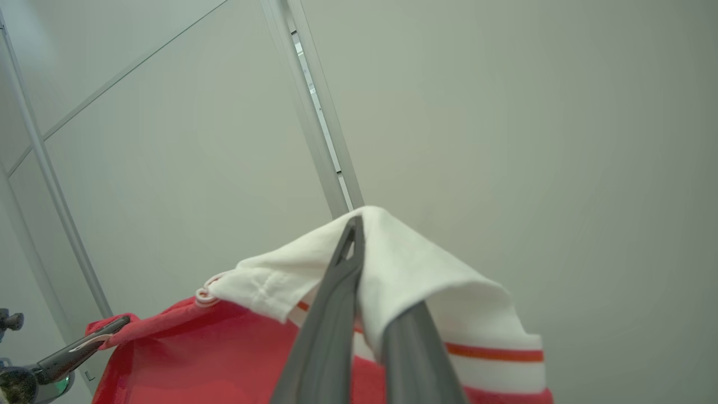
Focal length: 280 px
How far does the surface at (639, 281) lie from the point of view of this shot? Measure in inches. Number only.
17.8
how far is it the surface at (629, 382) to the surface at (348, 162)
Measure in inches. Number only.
26.2
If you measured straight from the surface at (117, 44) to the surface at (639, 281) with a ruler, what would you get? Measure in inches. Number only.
46.9
